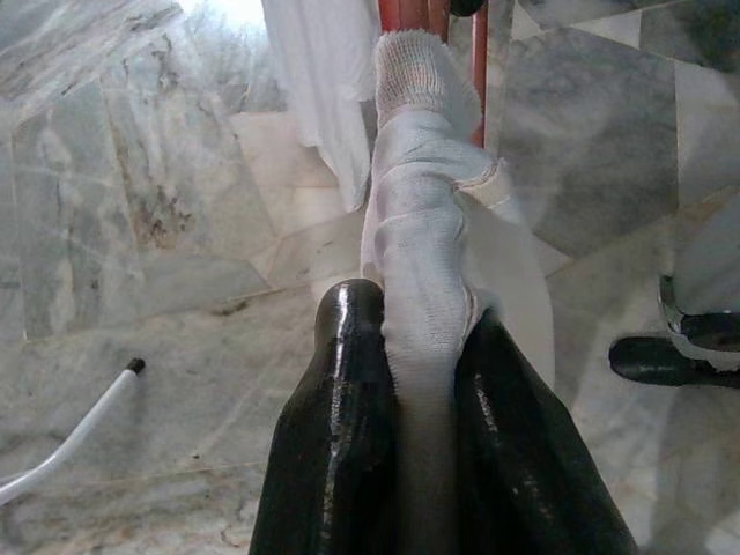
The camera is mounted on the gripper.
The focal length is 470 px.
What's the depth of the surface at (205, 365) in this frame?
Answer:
85.0 cm
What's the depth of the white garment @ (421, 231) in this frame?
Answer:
7.8 cm
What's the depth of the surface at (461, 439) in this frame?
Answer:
6.2 cm
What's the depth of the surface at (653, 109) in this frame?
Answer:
84.6 cm
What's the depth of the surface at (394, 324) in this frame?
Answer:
6.9 cm
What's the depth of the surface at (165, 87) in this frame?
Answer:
119.7 cm
